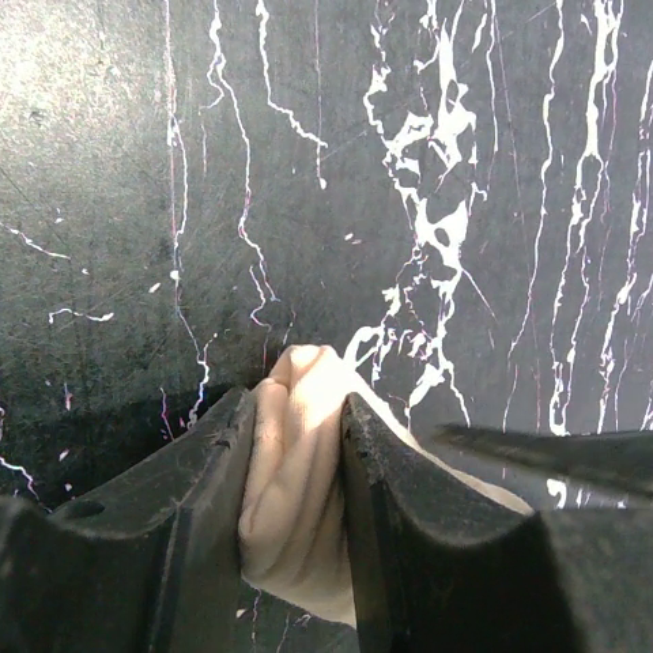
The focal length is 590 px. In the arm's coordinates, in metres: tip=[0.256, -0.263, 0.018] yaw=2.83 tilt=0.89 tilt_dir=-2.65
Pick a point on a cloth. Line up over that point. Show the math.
Cloth: pixel (290, 529)
Spot straight below the gripper: (268, 390)
Gap right in the image ≈ -0.022 m (as if seen from straight overhead; perspective puts the point's pixel right of the landing spot)
Gap up in the image ≈ -0.013 m
Image right, in the arm's axes = (cos(yaw), sin(yaw)) = (cos(2.83), sin(2.83)) = (-0.952, 0.307)
Image up, in the arm's axes = (-sin(yaw), cos(yaw)) = (-0.307, -0.952)
Move = gap right × image right + gap up × image up = -0.022 × (-0.952, 0.307) + (-0.013) × (-0.307, -0.952) = (0.025, 0.006) m
Target = tip + move = (0.256, -0.263) + (0.025, 0.006) = (0.281, -0.257) m
Length of the move = √(0.025² + 0.006²) = 0.026 m
Lined up before moving (within 0.02 m)? 0.026 ≥ 0.02, so no
